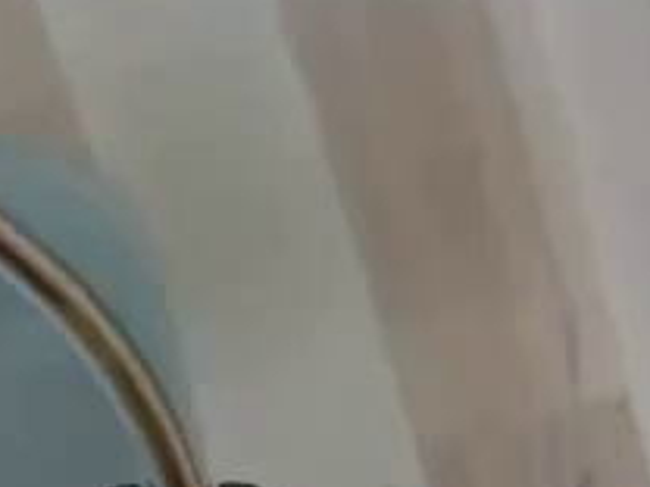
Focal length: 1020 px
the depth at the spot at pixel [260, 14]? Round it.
Roughly 21 centimeters.

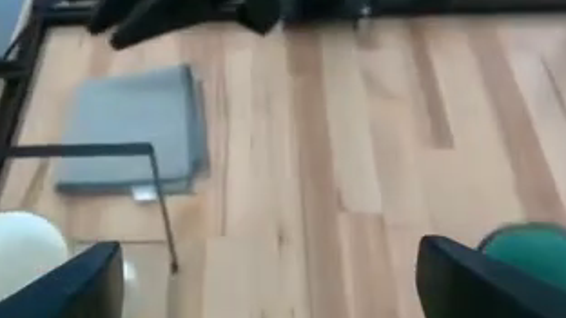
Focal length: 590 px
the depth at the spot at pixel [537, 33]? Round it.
Roughly 78 centimeters.

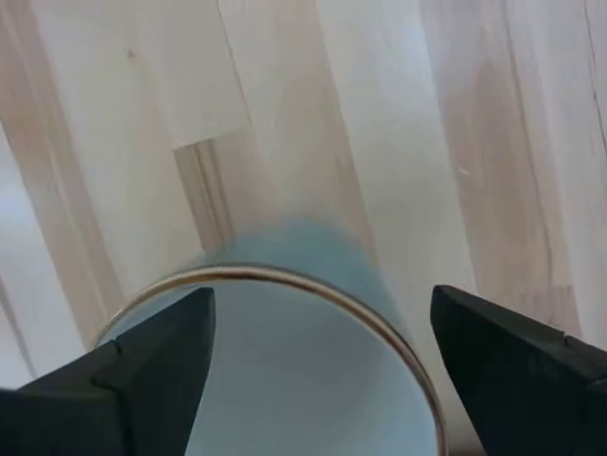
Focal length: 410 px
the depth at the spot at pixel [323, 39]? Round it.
Roughly 19 centimeters.

